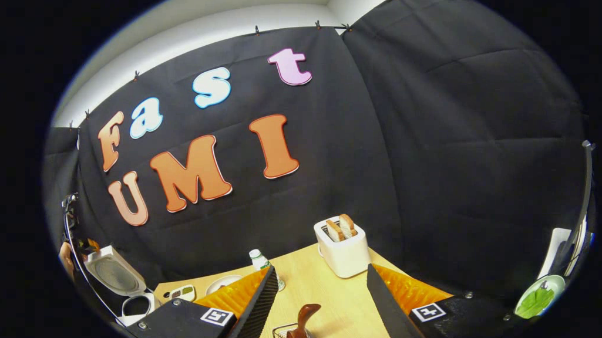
### Measure point (194, 258) to the table at (346, 322), straight line.
81.7 cm.

### Are the camera and the table at (346, 322) separated by more than 70 cm? Write 1 for yes and 0 for no.
0

### Please give distance of point (345, 186) from point (315, 149).
25.5 cm.

